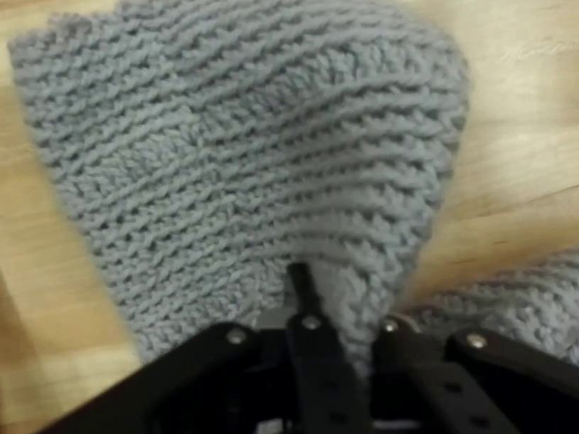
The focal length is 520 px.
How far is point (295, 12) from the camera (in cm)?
15.3
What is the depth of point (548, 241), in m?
0.196
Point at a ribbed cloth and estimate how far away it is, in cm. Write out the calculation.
Location: (244, 112)
Edges: (49, 175), (451, 170)
Apparent span = √((451 - 49)² + (175 - 170)²) = 402 px
True span ≈ 12.7 cm
Distance from the camera = focal length · true span / apparent span = 520 · 12.7 / 402 = 16.4 cm
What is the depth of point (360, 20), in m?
0.147
